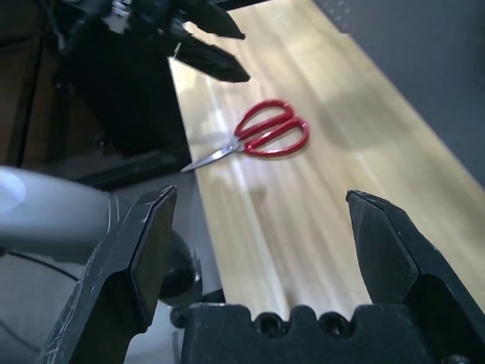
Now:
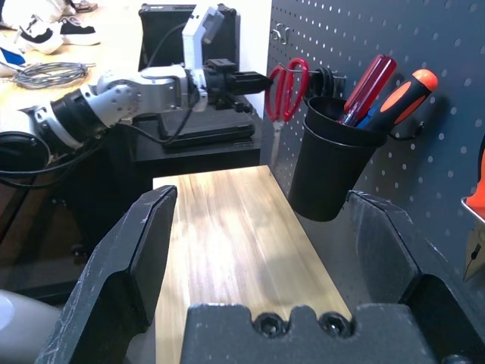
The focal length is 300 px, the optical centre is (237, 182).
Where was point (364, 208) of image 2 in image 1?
on the gripper
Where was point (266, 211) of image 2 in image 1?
[316, 45]
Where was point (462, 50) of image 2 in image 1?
out of view
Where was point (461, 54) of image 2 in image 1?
out of view
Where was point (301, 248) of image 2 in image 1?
[371, 83]
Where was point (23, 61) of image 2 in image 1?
out of view
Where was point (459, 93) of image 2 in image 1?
out of view
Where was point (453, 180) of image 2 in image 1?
out of view
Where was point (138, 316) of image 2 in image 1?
on the gripper
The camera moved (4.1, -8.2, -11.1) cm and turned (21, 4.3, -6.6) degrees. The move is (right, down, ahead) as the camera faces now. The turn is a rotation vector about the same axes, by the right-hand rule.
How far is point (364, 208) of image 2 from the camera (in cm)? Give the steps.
In image 1: it moves with the camera, so can't triangulate
Depth by eye ~ 10.8 cm
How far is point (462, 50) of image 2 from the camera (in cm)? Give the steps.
In image 1: out of view, so can't triangulate
Depth by eye ~ 23.5 cm
